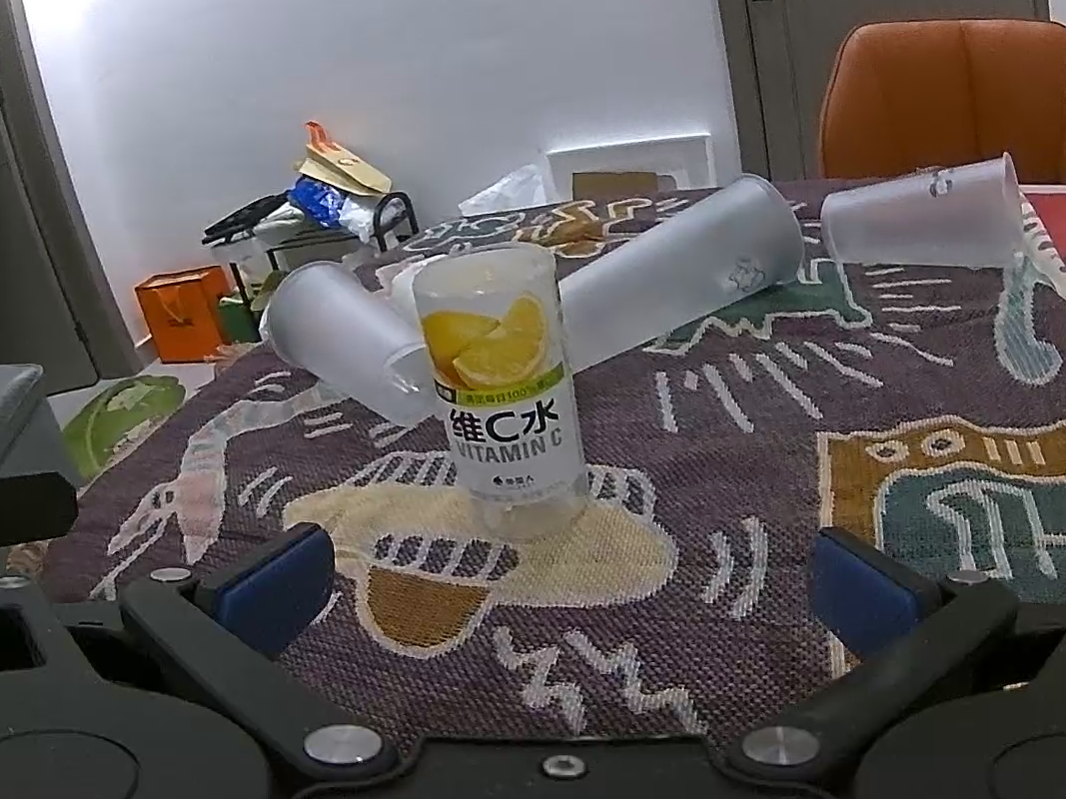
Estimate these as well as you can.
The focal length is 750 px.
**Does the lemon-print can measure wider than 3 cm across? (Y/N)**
Y

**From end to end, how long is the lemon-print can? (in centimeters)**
~13.2 cm

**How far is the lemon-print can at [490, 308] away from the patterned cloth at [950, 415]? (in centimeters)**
~23.8 cm

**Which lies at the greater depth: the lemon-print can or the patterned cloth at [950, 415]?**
The patterned cloth

